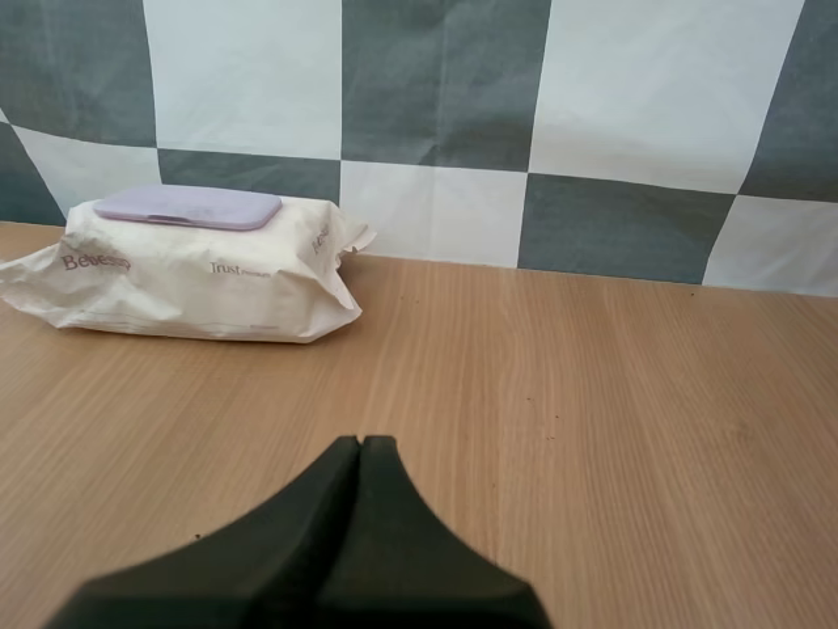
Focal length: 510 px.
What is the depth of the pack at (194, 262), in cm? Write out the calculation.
Real size ≈ 18.8 cm
Edge pixels: (38, 250), (338, 273)
Apparent size = sqrt((338 - 38)^2 + (273 - 250)^2) = 301 px
Depth = focal length * real size / apparent size = 510 * 18.8 / 301 = 31.9 cm
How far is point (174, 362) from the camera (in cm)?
32.4
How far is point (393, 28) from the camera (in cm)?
38.3
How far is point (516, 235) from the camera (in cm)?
43.6
